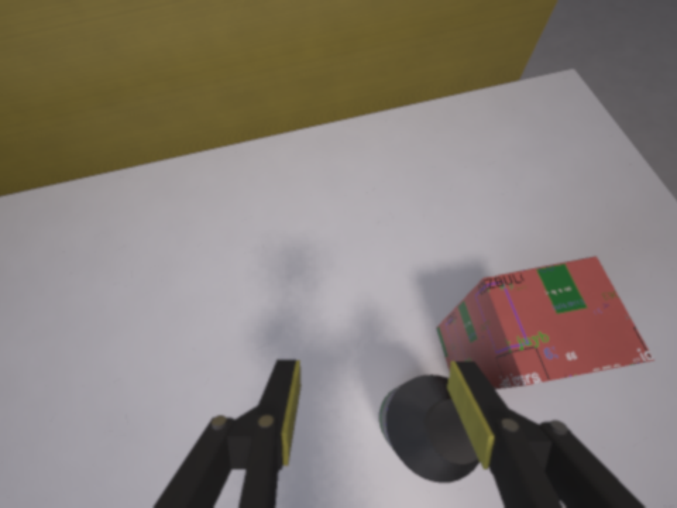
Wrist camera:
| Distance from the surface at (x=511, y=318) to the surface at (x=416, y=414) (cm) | 8.4 |
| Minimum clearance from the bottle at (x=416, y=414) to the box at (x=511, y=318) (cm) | 1.9 |
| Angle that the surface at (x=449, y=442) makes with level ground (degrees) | 0 |
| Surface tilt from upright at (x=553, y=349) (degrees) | 90 |
